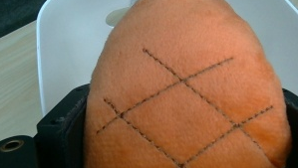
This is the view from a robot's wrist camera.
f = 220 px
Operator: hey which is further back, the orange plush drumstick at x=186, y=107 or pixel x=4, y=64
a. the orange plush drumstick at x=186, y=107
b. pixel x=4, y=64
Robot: b
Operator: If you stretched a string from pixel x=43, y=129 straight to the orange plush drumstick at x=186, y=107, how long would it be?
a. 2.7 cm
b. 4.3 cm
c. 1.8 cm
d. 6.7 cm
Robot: b
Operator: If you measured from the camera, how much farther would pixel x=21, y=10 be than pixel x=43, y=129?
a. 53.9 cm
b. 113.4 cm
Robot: b
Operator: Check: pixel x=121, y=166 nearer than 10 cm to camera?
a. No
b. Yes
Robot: b
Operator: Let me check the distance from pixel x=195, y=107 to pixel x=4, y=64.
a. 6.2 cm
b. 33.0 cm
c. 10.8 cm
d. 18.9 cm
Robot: b
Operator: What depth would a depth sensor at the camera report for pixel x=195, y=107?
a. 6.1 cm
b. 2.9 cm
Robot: a
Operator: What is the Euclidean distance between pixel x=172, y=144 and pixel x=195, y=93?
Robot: 1.6 cm
